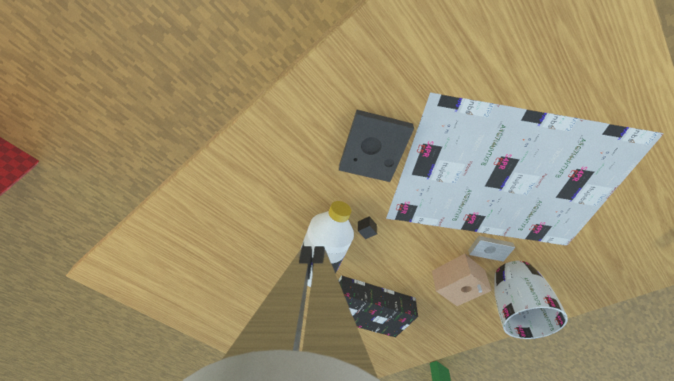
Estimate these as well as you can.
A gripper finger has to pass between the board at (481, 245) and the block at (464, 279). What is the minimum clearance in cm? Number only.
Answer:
1
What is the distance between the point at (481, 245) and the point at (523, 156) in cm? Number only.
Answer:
16
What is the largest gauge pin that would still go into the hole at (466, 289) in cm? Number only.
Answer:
2
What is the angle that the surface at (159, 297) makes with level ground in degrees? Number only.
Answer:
0
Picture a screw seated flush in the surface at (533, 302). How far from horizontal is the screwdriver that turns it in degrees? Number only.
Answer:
1
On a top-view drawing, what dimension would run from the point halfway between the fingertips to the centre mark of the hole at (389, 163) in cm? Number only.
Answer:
16
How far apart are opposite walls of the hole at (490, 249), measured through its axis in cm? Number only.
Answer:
2
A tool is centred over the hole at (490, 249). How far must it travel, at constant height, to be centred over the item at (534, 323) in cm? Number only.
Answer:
9
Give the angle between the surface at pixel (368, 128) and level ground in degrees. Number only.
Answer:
0
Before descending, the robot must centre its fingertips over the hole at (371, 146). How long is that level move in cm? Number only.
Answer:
13
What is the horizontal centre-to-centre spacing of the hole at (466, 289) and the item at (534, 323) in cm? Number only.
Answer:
9
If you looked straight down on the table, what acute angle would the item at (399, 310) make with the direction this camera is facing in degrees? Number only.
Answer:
70
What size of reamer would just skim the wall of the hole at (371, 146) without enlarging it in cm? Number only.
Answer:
3
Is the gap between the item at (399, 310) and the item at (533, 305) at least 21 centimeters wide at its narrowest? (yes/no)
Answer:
no
